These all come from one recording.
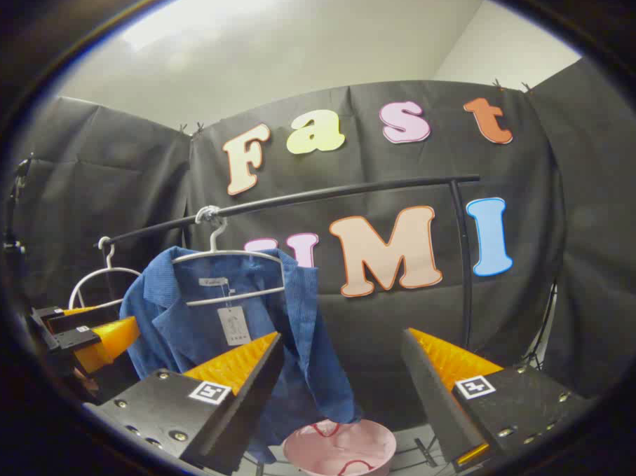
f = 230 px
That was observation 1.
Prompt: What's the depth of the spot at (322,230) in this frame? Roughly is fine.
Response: about 81 cm

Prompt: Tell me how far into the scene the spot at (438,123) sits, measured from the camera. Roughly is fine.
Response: about 70 cm

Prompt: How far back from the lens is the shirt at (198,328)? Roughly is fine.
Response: about 33 cm

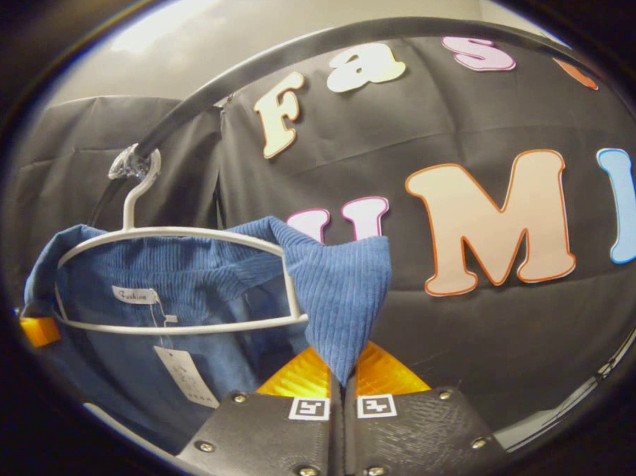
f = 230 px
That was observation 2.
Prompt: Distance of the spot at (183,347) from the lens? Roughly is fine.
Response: about 14 cm

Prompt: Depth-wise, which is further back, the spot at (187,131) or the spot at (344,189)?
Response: the spot at (187,131)

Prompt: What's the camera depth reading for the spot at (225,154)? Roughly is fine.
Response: about 90 cm

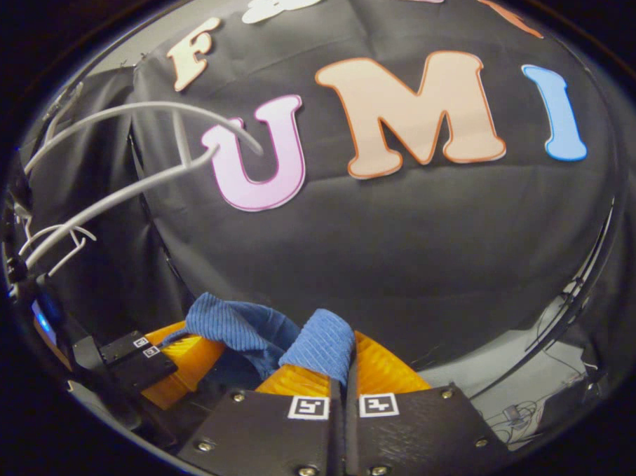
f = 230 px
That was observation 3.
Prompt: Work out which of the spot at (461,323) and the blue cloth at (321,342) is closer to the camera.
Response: the blue cloth at (321,342)

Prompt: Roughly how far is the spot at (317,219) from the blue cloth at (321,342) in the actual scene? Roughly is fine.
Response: about 42 cm

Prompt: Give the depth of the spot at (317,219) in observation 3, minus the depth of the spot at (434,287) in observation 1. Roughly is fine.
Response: -15 cm

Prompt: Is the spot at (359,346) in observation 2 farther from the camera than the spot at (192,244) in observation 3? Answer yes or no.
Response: no

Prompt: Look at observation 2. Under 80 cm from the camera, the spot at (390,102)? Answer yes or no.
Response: yes

